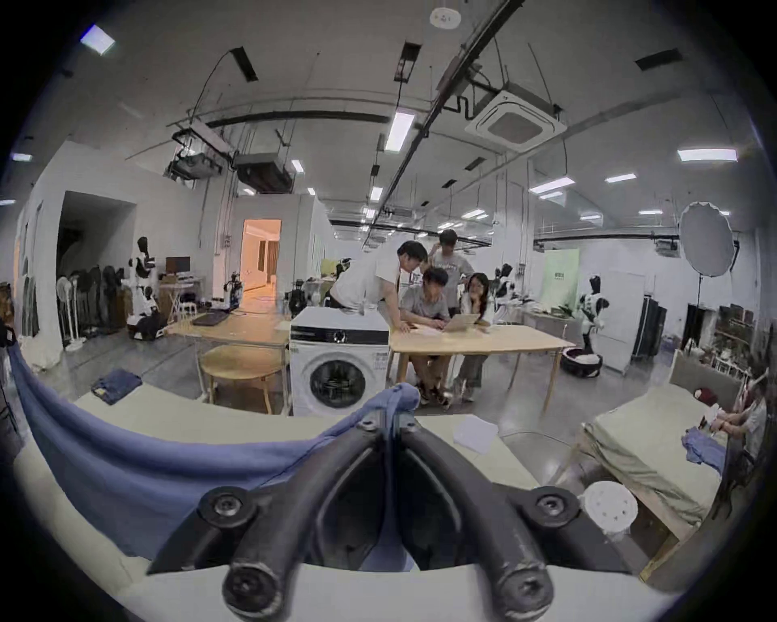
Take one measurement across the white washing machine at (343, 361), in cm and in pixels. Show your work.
Physical size ≈ 57.5 cm
Endpoints: (290, 361), (387, 361)
Size in the image = 387 - 290 = 97 px
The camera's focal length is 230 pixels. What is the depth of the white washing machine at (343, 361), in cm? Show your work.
Depth = focal length · physical size / size in the image = 230 · 57.5 / 97 = 136.3 cm
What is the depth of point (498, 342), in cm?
164.8
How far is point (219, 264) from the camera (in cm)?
485.2
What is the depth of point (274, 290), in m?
5.96
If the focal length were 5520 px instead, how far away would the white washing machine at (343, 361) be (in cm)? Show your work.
Depth = focal length · physical size / size in the image = 5520 · 57.5 / 97 = 3272.2 cm
